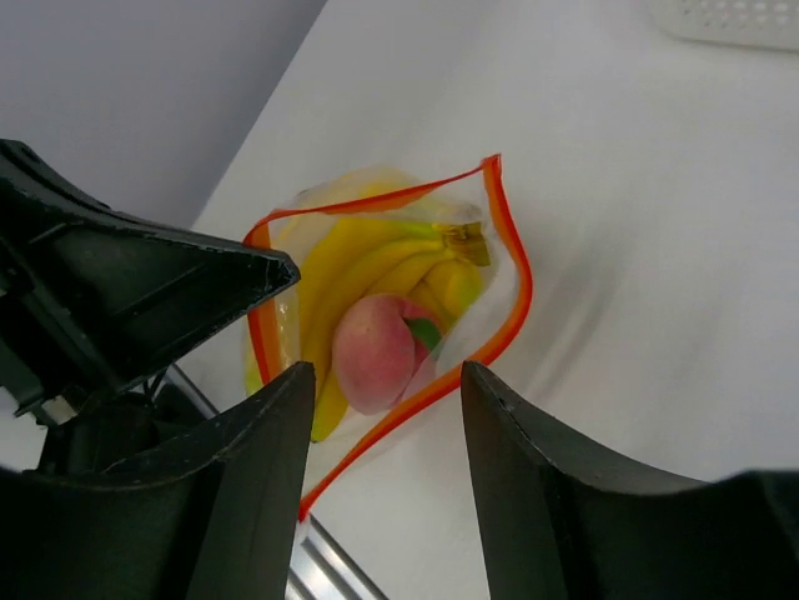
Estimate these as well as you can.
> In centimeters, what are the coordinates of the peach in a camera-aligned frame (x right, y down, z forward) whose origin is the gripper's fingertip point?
-0.8, 1.0, 13.5
